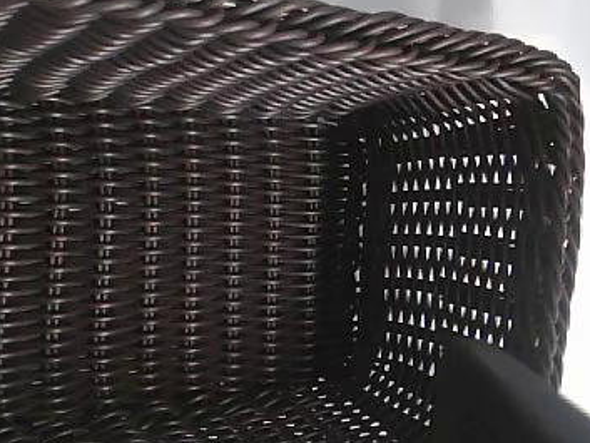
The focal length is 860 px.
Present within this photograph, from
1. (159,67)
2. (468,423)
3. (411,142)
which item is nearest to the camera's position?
(468,423)

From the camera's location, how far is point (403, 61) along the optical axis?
26.7cm

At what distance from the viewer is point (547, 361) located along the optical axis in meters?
0.33

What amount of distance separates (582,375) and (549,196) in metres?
0.23

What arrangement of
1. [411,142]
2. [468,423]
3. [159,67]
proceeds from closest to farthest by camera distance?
[468,423]
[159,67]
[411,142]

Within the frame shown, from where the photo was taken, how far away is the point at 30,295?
11.61 inches

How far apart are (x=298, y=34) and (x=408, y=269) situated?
0.515ft

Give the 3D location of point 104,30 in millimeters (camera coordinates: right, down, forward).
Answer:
(-50, -50, 221)

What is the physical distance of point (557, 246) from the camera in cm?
32.4

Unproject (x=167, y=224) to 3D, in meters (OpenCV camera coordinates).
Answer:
(-0.048, 0.001, 0.326)

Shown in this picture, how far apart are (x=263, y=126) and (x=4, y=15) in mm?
151

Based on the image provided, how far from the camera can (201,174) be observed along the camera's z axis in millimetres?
333

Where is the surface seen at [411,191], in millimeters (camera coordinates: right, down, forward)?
(49, -13, 368)

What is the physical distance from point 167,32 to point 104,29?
0.02 metres

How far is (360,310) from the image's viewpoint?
38.9cm

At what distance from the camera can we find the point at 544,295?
1.074 ft

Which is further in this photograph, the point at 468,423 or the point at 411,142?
the point at 411,142

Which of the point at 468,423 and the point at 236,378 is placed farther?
the point at 236,378

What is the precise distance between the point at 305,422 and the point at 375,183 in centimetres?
10.7

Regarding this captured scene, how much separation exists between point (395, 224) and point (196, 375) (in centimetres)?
10.7

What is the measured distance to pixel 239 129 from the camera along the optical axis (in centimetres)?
33.9

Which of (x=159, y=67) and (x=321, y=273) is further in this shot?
(x=321, y=273)

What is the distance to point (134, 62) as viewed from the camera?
0.25 m
